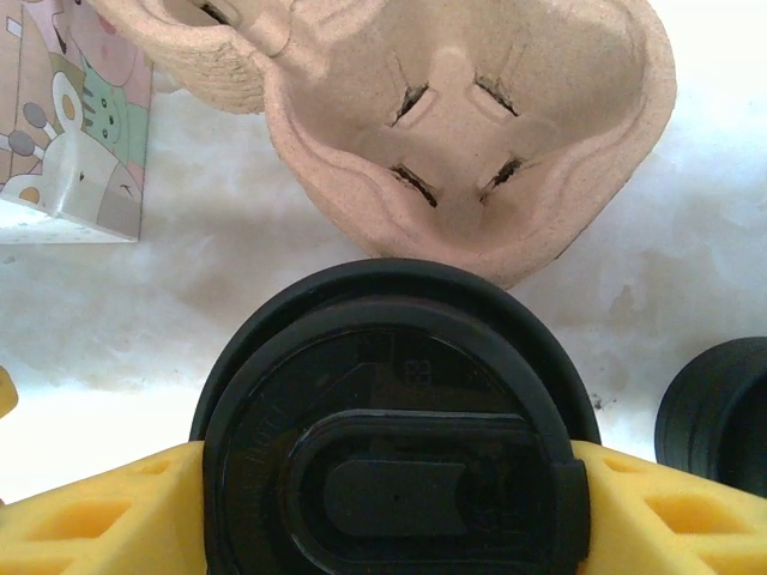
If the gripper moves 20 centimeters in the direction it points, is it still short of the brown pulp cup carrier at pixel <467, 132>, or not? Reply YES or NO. NO
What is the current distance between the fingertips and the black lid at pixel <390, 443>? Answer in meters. 0.015 meters
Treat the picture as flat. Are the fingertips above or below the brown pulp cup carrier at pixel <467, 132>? below
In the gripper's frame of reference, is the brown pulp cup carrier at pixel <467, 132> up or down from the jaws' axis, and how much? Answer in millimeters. up 50 millimeters
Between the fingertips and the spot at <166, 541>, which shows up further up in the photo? the fingertips
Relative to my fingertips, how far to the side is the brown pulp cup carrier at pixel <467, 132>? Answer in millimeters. right 31 millimeters
